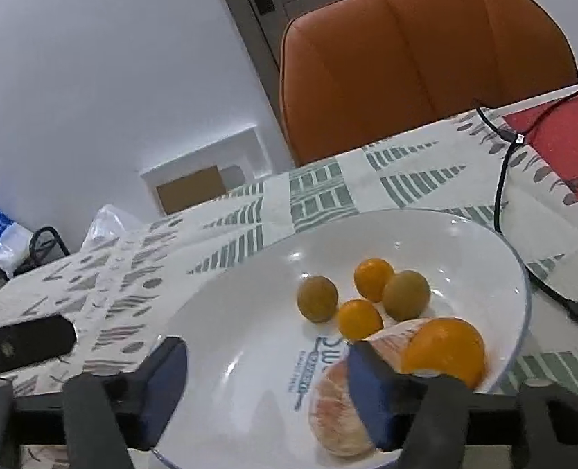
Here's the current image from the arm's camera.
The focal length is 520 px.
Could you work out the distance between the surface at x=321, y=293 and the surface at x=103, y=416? 23.0cm
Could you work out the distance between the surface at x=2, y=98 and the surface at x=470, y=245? 196.4cm
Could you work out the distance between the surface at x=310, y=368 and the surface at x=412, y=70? 63.2cm
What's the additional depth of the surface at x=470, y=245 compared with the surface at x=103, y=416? 19.0cm
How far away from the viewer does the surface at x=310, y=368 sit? 27.6cm
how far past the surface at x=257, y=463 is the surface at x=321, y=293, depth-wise 8.4cm
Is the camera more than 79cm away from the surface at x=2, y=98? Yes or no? yes
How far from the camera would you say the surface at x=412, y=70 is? 78.1cm
